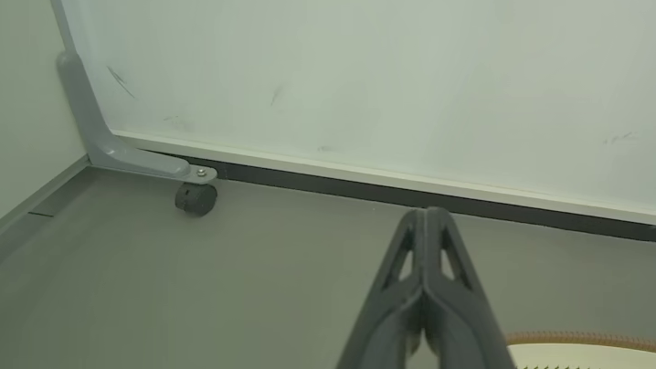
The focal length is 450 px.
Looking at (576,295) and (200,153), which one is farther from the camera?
(200,153)

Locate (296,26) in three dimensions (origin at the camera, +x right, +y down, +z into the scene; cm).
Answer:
(-4.0, -22.7, 66.6)

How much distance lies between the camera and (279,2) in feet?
2.144

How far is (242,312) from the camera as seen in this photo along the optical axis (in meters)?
0.632

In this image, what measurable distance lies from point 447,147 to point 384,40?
0.198 meters

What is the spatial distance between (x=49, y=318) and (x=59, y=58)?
1.159 ft

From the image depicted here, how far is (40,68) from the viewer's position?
0.675 meters

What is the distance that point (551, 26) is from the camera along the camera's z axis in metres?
0.574

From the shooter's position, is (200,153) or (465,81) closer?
(465,81)

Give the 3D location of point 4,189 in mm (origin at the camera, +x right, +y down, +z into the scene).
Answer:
(-416, 8, 658)

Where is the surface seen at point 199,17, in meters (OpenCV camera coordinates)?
(-0.177, -0.239, 0.693)

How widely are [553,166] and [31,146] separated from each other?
0.773m

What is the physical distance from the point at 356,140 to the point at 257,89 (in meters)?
0.174

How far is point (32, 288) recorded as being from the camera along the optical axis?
66.9cm

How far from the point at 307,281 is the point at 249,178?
0.813 feet

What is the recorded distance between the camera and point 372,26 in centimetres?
63.8

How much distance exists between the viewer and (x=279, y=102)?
29.22 inches

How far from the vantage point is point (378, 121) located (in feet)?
2.364

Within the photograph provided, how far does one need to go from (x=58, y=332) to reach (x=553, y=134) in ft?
2.439

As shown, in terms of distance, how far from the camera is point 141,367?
0.572 metres

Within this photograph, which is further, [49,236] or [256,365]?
[49,236]
